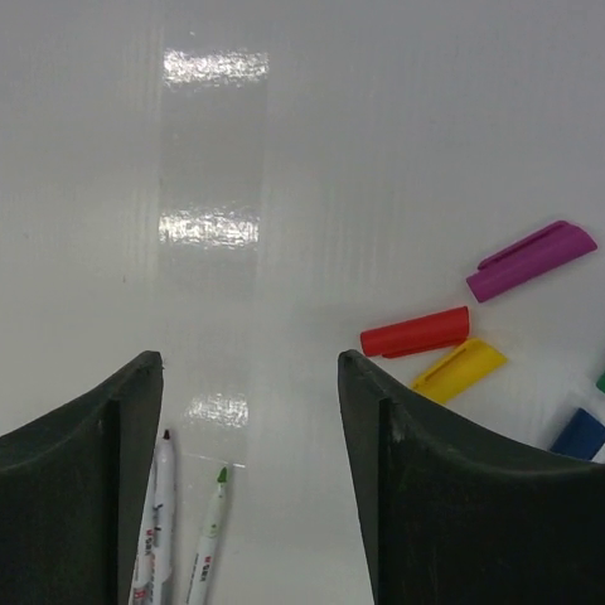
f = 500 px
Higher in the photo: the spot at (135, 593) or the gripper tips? The gripper tips
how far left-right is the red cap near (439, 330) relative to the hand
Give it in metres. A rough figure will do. Right: 0.07m
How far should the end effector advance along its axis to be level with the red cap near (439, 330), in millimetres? ~30mm
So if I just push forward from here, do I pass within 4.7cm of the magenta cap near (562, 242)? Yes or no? No
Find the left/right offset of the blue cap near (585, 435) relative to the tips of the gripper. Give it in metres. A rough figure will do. Right: 0.12m
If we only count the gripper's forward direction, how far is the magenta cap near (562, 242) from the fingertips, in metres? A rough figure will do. ~0.04m
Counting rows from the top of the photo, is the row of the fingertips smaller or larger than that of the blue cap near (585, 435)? Smaller
